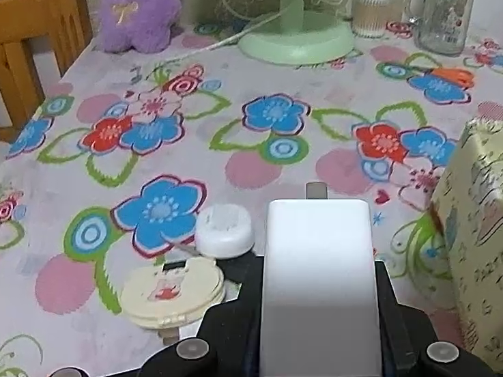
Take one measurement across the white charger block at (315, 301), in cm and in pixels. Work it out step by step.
Real size ≈ 2.5 cm
Edge pixels: (262, 301), (377, 301)
Apparent size = 377 - 262 = 115 px
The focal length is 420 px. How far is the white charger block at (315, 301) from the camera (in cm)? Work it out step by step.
Distance from the camera = focal length * real size / apparent size = 420 * 2.5 / 115 = 9.1 cm
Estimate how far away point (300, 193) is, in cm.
36.6
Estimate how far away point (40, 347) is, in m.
0.232
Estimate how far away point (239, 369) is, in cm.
7.1
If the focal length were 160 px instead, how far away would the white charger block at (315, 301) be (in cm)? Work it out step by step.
Distance from the camera = focal length * real size / apparent size = 160 * 2.5 / 115 = 3.5 cm
